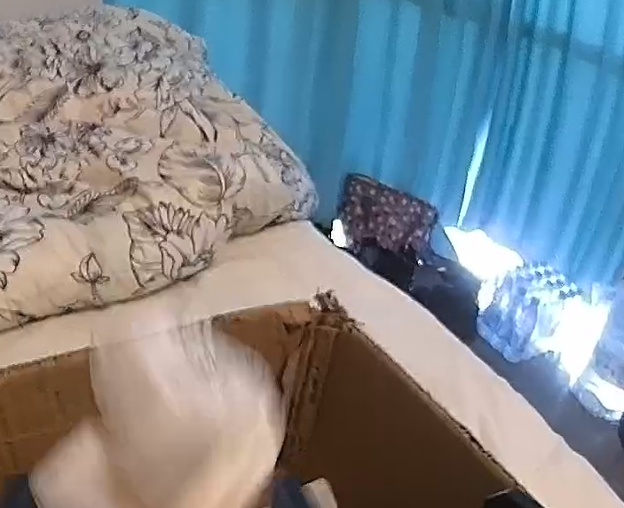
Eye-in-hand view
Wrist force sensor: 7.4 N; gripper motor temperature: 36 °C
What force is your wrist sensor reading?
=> My wrist force sensor is reading 7.4 N.
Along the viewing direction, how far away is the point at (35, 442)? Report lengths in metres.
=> 0.235 meters.
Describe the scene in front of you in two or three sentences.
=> I'm looking into an open cardboard box that is on a bed with a pale sheet and a floral cover. Something pale is blurred by motion over the box. Behind the bed, blue curtains hang with bright light coming in below them, and several bags and other items sit on the floor.
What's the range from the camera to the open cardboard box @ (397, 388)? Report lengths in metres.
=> 0.275 meters.
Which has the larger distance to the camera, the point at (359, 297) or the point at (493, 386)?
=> The point at (359, 297).
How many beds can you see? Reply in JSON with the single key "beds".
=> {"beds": 1}
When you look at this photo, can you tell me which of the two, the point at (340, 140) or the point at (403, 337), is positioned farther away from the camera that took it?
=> The point at (340, 140).
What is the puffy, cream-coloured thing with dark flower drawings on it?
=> It looks like a duvet or comforter.
